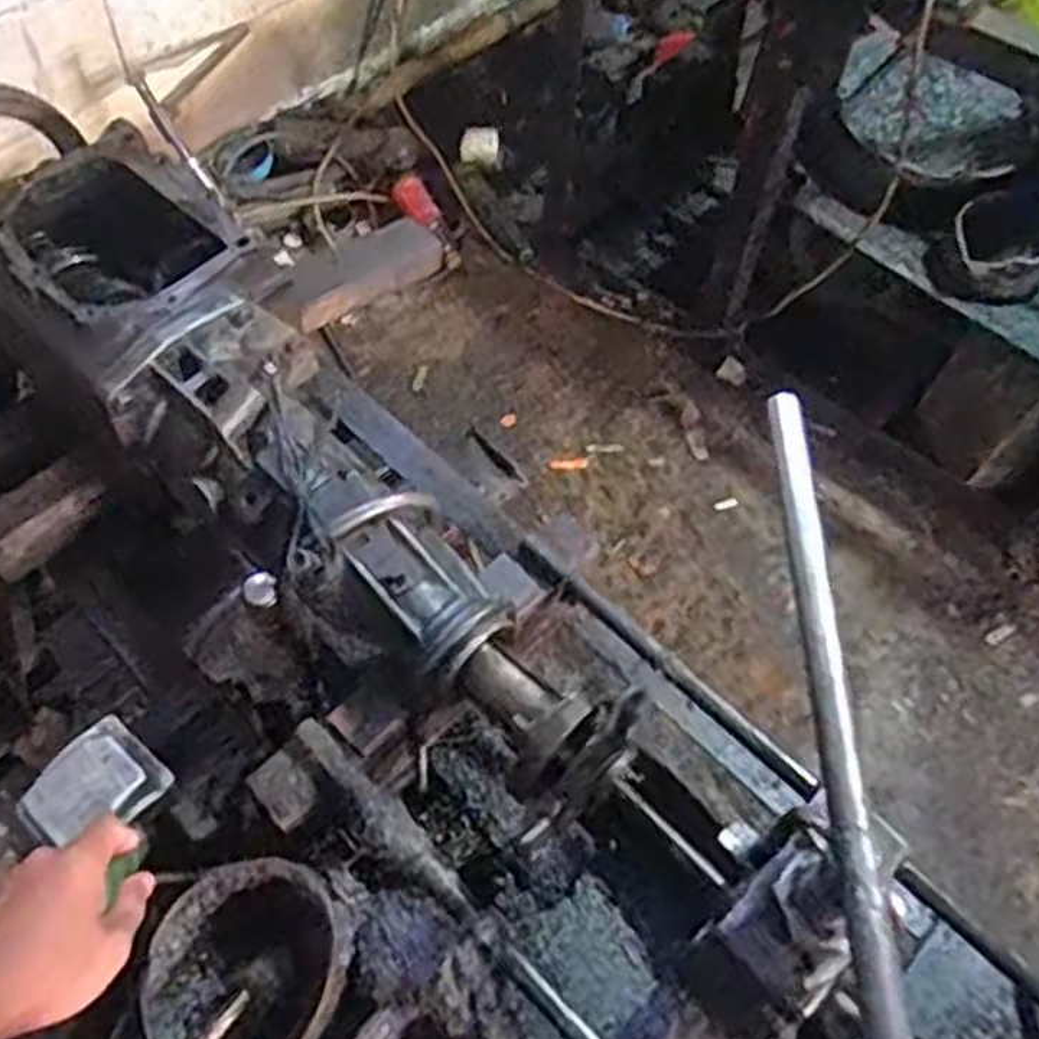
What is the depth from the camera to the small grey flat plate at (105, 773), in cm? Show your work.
Edges: (37, 839), (145, 744)
Actual size across the view ≈ 9.8 cm
Size in pixels = √((145 - 37)² + (839 - 744)²) = 144 px
Focal length ≈ 1040 px
Depth = focal length · actual size / size in pixels = 1040 · 9.8 / 144 = 70.8 cm
